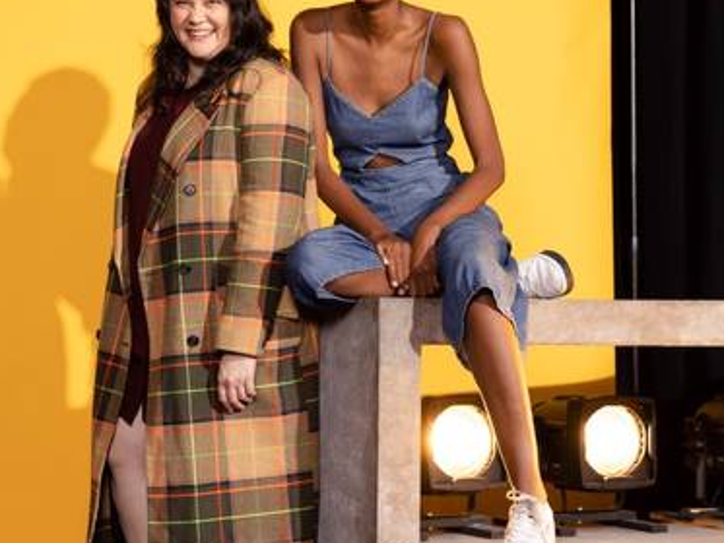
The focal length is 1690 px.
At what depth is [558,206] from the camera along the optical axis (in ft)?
13.9

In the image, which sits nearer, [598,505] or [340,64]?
[340,64]

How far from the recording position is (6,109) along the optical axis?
3.74 meters

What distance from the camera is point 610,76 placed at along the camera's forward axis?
4.30 m

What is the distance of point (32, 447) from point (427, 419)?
3.25 feet

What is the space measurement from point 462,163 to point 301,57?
1.05 meters

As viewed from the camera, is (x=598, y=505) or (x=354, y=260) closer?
(x=354, y=260)

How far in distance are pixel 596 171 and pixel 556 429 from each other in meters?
1.07

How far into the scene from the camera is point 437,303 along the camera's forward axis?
2895mm

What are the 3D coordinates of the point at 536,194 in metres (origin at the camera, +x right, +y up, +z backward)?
(0.43, 0.19, -4.20)

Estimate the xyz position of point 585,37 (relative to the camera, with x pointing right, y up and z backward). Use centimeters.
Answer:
(56, 58, -426)

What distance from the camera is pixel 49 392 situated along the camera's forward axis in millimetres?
3740

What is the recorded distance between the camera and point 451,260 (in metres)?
2.81

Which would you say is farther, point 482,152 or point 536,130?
point 536,130

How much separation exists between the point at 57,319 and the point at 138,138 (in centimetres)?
88

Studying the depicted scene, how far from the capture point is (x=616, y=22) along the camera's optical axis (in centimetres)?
429

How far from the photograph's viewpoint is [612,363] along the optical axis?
428 cm

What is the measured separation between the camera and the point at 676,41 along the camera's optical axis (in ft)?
13.8

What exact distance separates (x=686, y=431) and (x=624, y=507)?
482mm

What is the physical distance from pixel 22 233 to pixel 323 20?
963mm

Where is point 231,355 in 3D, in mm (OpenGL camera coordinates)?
(-217, -141, -2824)
